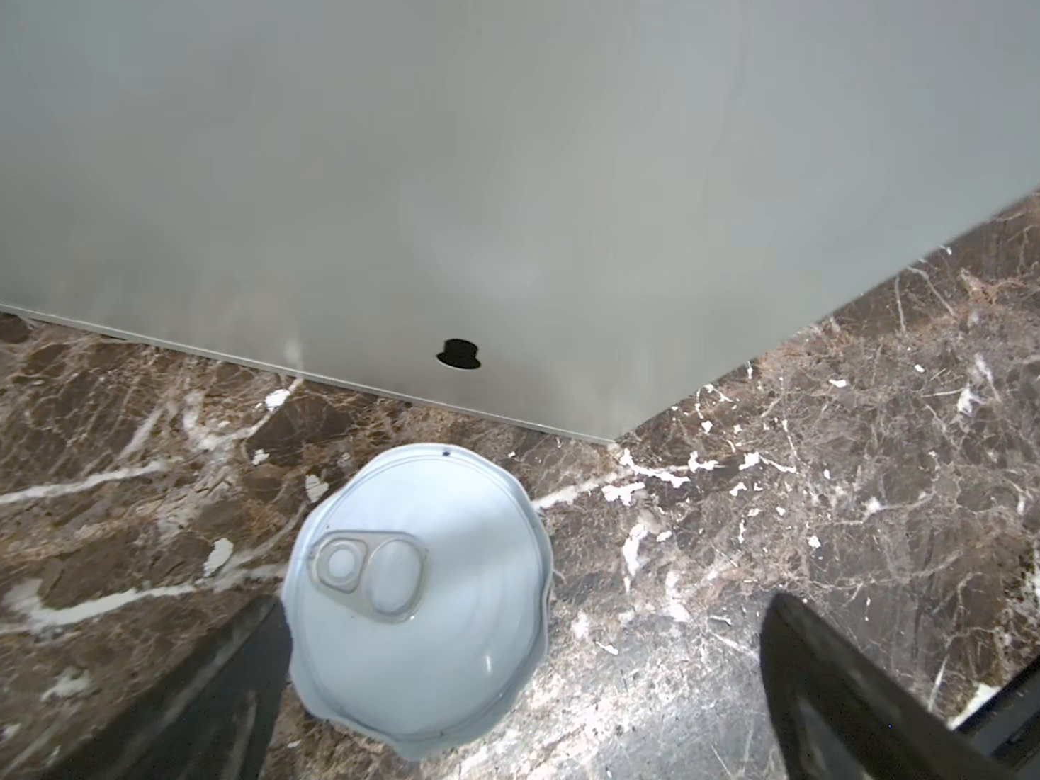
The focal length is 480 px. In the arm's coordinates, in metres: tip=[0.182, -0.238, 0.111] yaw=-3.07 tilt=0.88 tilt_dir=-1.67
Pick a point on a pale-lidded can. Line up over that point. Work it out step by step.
Pale-lidded can: at (418, 607)
Where the gripper would land: (484, 613)
Gap right in the picture ≈ -0.018 m
Gap up in the picture ≈ 0.001 m
Picture right, in the arm's axes = (cos(yaw), sin(yaw)) = (cos(-3.07), sin(-3.07)) = (-0.997, -0.072)
Picture up, in the arm's axes = (-sin(yaw), cos(yaw)) = (0.072, -0.997)
Move = gap right × picture right + gap up × picture up = -0.018 × (-0.997, -0.072) + 0.001 × (0.072, -0.997) = (0.018, 0.000) m
Target = tip + move = (0.182, -0.238) + (0.018, 0.000) = (0.200, -0.238) m
Length of the move = √(0.018² + 0.000²) = 0.018 m
Lined up before moving (within 0.02 m)? 0.018 < 0.02, so yes
